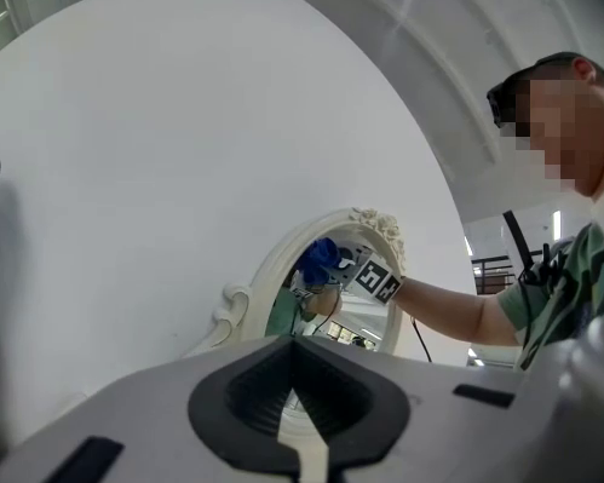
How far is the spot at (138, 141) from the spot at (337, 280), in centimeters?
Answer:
58.5 centimeters
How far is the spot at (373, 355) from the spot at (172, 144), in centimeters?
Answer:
52.3 centimeters
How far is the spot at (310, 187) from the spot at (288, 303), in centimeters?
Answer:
32.5 centimeters
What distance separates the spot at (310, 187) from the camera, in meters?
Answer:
0.515 meters
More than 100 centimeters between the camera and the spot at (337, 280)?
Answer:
no
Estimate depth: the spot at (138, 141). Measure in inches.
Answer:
12.2 inches
